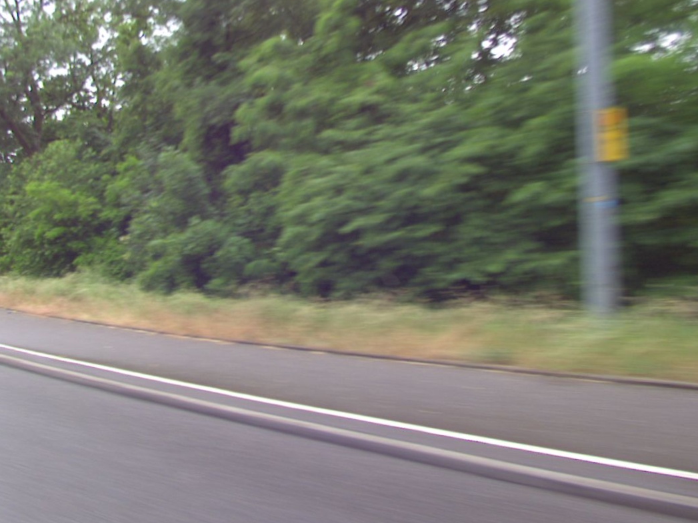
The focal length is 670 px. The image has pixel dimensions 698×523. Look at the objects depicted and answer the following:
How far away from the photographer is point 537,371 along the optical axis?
25.4 feet

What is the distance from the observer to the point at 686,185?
31.7ft

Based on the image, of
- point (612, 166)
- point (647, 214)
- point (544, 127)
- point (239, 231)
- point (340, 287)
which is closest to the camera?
point (612, 166)

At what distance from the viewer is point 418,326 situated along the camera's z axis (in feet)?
30.2

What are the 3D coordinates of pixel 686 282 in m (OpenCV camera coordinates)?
(4.29, 0.27, 9.57)

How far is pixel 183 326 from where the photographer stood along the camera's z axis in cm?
1187

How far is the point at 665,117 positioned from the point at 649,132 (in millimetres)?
282

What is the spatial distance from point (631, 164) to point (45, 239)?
2226cm

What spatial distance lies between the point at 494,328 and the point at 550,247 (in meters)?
2.83

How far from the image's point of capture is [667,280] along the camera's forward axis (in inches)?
396

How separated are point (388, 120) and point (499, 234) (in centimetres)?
455

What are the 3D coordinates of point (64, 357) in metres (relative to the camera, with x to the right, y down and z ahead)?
(-4.45, 1.47, 9.85)

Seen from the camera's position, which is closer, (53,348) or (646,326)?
(646,326)

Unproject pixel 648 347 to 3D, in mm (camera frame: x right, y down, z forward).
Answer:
(2993, 859, 7453)

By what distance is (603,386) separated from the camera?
7.17m

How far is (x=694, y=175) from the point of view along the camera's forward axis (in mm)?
9709

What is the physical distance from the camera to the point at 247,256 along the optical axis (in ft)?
52.2

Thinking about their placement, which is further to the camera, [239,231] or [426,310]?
[239,231]

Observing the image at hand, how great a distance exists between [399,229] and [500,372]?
179 inches

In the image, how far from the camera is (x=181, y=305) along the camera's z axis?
13.7 m

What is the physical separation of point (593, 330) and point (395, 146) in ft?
16.1

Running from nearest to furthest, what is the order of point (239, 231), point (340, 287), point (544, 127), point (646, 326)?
point (646, 326)
point (544, 127)
point (340, 287)
point (239, 231)
